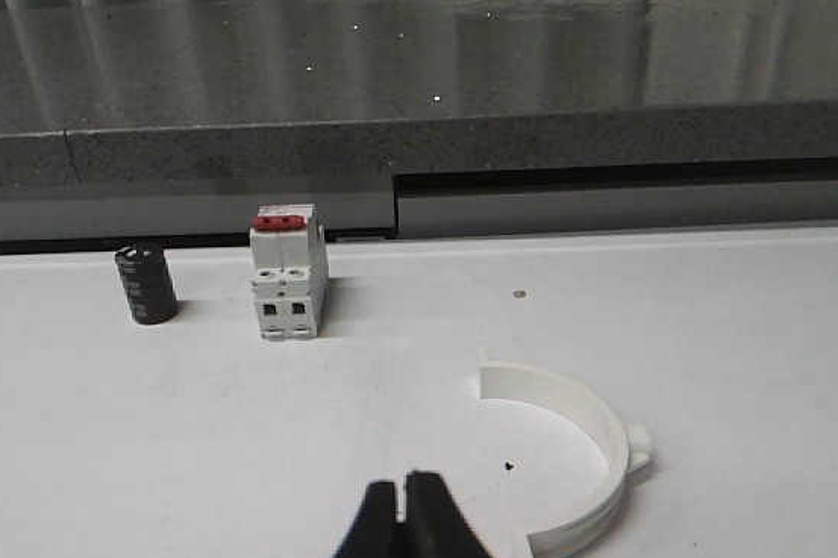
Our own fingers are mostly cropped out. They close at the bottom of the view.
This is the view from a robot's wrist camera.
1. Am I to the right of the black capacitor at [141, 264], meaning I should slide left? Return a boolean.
true
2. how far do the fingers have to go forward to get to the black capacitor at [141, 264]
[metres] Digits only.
0.352
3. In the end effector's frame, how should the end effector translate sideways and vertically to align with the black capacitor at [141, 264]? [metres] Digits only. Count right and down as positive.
-0.165, 0.054
